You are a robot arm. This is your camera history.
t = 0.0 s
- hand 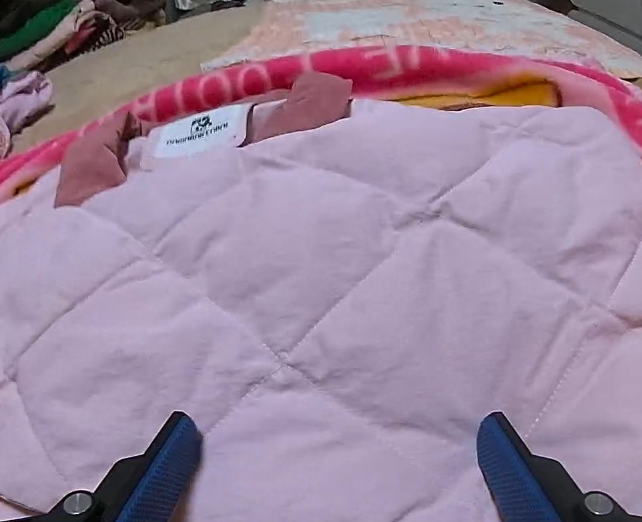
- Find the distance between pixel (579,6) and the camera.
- 131.4 centimetres
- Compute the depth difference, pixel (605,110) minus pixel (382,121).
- 10.0 centimetres
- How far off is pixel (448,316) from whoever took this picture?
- 11.6 centimetres
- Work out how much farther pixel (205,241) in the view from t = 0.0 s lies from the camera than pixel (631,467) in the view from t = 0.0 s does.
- 6.5 centimetres
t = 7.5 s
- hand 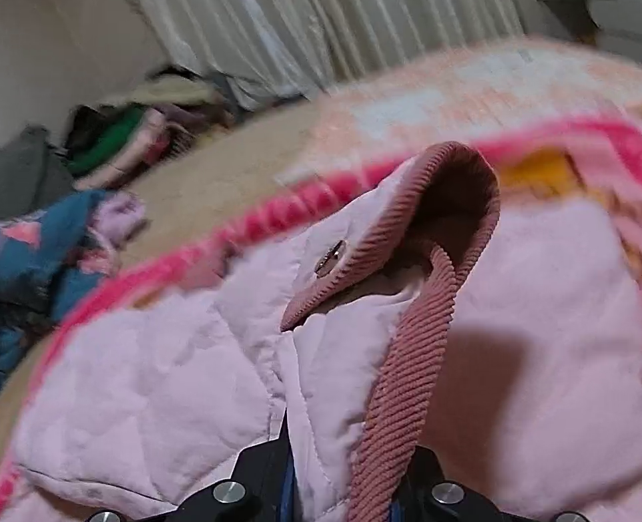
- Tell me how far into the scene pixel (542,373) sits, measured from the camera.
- 15.0 centimetres
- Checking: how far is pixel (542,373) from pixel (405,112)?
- 72.0 centimetres
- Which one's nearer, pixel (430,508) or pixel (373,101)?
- pixel (430,508)
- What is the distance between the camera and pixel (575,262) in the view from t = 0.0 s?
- 11.7 centimetres
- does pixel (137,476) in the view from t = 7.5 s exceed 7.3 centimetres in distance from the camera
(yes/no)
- yes
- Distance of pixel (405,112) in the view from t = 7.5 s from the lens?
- 77.6 centimetres
